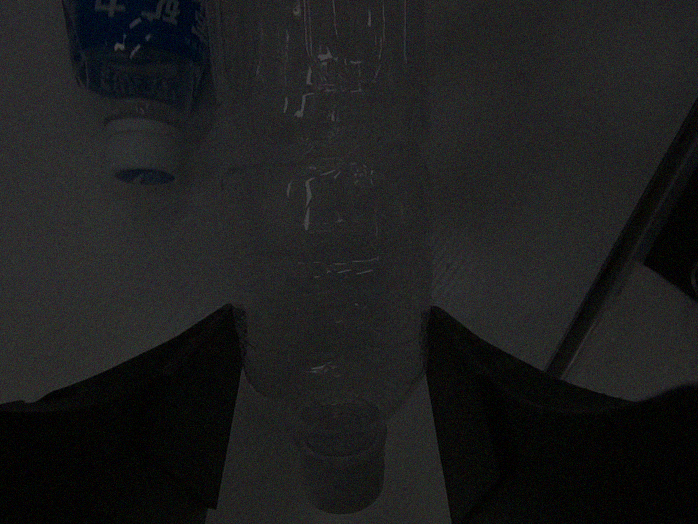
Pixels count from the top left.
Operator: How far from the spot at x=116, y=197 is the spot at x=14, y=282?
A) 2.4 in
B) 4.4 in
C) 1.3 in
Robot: A
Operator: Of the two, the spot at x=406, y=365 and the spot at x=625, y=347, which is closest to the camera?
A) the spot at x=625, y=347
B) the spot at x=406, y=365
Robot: B
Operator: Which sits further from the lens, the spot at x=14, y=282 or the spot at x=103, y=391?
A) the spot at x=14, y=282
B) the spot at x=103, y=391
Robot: A
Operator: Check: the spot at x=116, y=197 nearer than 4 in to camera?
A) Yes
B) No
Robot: B
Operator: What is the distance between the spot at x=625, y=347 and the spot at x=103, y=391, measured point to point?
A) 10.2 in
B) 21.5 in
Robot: A
